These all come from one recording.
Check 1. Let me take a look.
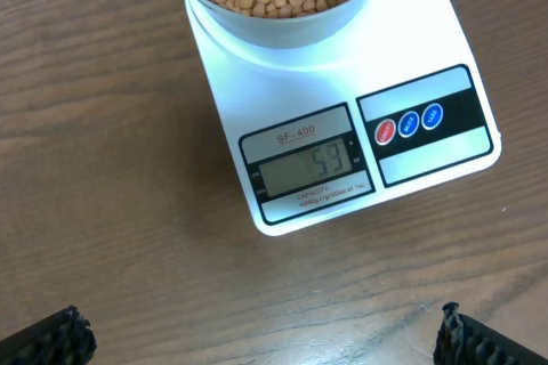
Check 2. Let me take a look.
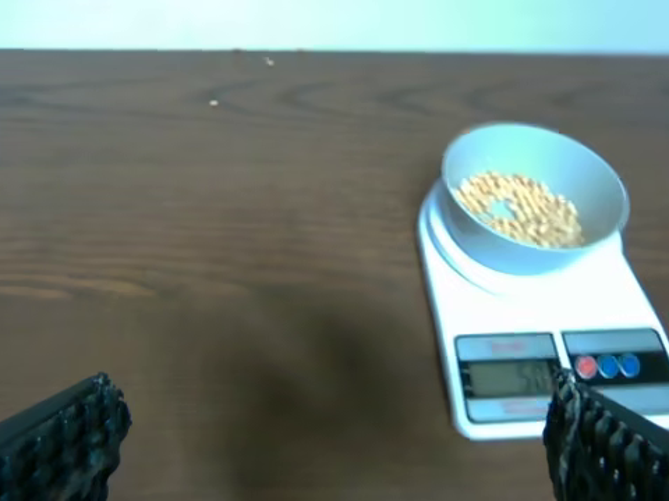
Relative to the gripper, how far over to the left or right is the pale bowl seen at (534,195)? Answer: 5.8 in to the right
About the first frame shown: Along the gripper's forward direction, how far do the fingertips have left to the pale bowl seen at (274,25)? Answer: 4.8 in
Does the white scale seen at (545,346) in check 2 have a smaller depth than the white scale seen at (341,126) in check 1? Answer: Nope
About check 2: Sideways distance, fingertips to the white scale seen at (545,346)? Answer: 5.3 in to the right
